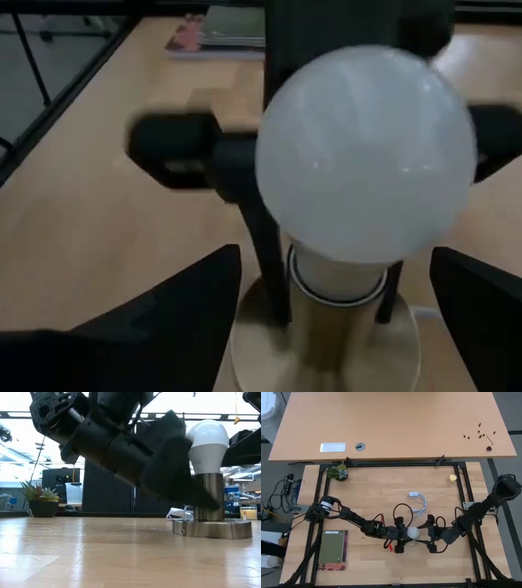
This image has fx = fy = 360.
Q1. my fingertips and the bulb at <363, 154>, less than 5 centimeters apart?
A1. yes

